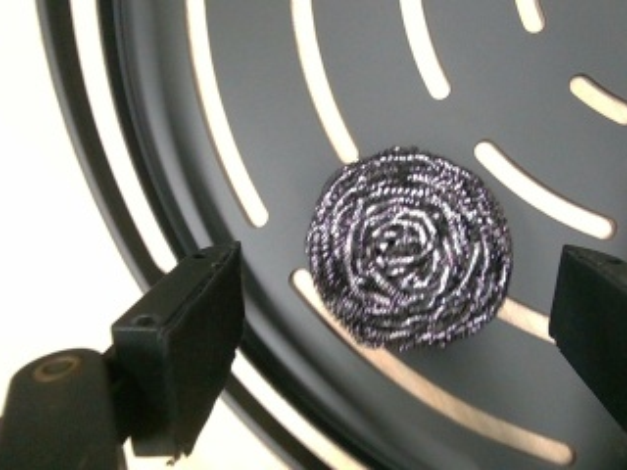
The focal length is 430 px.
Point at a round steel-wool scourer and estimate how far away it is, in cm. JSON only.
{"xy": [410, 243], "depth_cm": 11.6}
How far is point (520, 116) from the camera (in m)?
0.153
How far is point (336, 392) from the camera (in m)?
0.155
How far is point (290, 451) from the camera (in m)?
0.155
